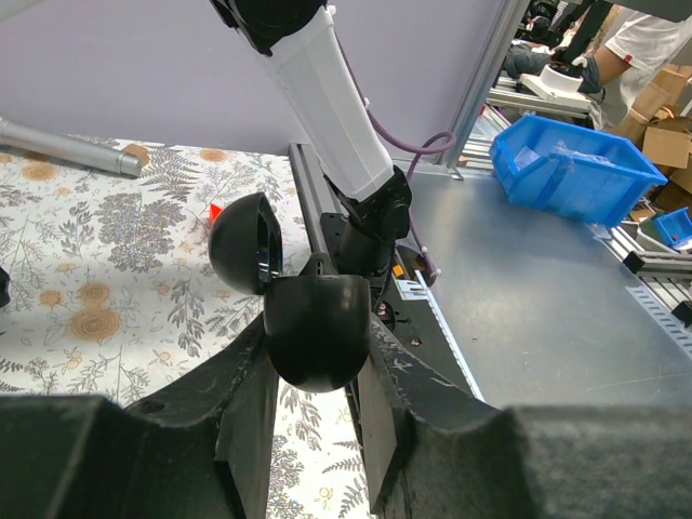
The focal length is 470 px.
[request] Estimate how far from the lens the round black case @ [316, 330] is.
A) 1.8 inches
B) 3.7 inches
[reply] B
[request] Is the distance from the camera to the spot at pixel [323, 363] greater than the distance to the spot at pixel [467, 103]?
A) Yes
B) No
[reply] B
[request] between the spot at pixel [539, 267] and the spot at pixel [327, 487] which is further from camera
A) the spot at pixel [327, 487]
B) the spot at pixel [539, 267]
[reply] B
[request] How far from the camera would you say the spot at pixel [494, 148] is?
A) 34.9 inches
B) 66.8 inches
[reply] A
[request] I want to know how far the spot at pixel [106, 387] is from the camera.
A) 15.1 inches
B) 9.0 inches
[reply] A
